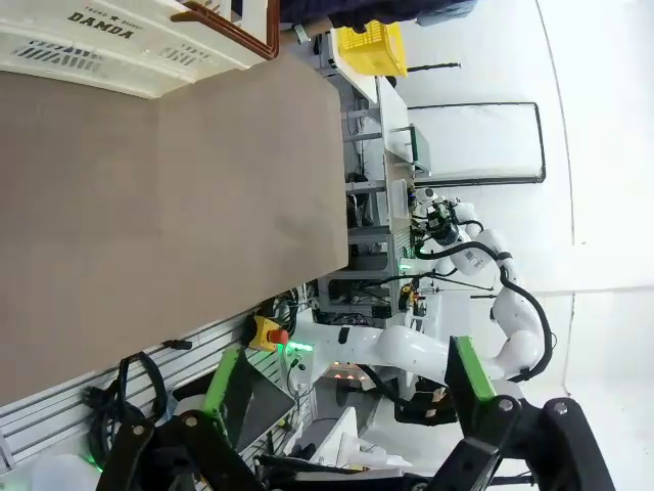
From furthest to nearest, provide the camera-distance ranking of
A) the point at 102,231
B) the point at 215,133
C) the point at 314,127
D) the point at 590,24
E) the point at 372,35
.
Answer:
the point at 590,24, the point at 372,35, the point at 314,127, the point at 215,133, the point at 102,231

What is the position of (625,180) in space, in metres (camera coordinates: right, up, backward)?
(3.687, 0.889, -3.474)

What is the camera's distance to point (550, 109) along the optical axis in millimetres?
3797

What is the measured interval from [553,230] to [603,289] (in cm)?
104.1

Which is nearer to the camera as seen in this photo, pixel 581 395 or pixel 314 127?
pixel 314 127

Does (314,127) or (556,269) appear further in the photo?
(556,269)

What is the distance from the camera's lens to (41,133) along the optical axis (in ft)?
0.995

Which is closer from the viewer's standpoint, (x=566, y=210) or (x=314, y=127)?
(x=314, y=127)

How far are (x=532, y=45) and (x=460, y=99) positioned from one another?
4.309 feet

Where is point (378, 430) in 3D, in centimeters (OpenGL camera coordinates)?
(58.1, -209.6, -399.1)

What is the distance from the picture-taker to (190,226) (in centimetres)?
54.8

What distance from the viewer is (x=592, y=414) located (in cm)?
318.5

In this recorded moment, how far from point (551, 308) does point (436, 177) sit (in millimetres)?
2246

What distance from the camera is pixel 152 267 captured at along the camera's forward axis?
0.474m

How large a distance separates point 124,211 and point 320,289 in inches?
107.17

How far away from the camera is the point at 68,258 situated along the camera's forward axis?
34.7 cm

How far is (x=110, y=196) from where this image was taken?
405 millimetres

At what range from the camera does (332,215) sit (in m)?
1.106

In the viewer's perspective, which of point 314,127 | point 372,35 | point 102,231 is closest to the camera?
point 102,231

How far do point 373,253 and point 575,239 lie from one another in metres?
2.732

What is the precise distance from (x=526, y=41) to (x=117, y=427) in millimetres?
5343

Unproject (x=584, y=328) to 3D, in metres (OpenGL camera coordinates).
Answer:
(3.272, -0.985, -3.891)

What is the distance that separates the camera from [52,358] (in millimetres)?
316
